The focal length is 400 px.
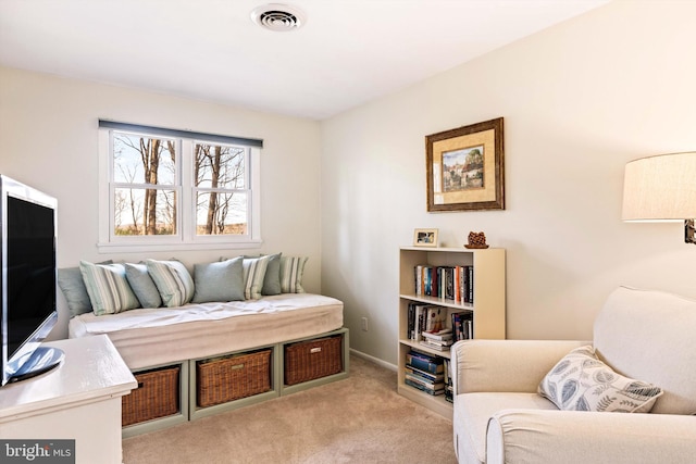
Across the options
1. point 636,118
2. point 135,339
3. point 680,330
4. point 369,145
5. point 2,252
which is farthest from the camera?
point 369,145

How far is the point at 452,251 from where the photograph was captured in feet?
8.95

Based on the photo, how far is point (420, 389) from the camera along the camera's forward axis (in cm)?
285

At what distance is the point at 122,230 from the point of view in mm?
3338

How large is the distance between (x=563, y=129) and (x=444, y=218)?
1.01 meters

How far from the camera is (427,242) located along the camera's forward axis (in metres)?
2.99

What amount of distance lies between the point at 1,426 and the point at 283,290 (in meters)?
2.64

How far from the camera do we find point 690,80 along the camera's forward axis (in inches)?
73.5

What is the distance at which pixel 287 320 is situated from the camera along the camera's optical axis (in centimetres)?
303

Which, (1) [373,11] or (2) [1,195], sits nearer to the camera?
(2) [1,195]

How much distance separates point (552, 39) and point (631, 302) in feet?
5.09

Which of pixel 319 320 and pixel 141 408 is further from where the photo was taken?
pixel 319 320

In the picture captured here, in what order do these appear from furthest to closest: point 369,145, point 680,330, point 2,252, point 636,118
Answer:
1. point 369,145
2. point 636,118
3. point 680,330
4. point 2,252

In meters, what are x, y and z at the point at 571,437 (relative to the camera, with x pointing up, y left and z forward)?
(-0.61, -0.67, 1.20)

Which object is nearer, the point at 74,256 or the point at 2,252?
the point at 2,252

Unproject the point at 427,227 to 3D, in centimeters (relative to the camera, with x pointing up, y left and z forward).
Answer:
(3, -63, 316)

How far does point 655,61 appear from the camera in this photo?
77.5 inches

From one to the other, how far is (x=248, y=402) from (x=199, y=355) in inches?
19.9

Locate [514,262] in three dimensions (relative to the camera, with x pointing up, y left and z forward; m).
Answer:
(-0.19, -1.07, 2.57)

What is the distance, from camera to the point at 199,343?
8.72 ft

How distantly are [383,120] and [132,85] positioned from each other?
6.81 ft

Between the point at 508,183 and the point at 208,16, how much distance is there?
80.5 inches

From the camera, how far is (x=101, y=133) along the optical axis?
319cm
